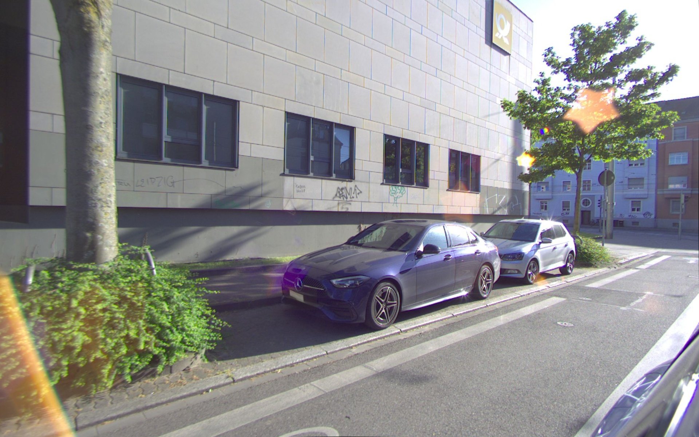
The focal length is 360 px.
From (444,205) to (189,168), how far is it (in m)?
10.00

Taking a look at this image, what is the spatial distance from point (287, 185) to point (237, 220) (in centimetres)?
166

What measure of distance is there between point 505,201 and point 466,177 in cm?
356

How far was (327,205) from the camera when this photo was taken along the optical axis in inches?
425

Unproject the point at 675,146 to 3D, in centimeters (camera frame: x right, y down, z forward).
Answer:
(4728, -928, 5166)

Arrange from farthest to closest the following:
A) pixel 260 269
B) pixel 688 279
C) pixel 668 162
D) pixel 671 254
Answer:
pixel 668 162 → pixel 671 254 → pixel 688 279 → pixel 260 269

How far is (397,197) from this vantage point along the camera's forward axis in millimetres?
12797

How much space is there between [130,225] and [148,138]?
72.5 inches

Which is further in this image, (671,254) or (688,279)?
(671,254)

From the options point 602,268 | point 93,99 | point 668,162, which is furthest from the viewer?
point 668,162

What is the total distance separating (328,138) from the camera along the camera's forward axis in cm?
1089

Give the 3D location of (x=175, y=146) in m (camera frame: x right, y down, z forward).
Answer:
(-3.81, -1.47, 8.14)

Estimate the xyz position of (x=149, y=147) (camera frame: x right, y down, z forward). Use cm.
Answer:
(-420, -138, 777)

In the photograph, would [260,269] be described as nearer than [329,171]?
Yes

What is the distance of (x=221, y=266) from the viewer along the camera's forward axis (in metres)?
7.54

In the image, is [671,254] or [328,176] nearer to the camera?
[328,176]

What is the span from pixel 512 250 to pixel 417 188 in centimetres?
557

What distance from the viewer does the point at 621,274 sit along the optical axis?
387 inches

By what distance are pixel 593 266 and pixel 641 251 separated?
5.81 meters

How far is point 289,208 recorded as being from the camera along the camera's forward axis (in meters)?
9.97

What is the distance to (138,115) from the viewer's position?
25.0ft

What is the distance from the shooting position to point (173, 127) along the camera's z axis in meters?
8.09

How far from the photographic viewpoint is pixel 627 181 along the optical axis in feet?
183
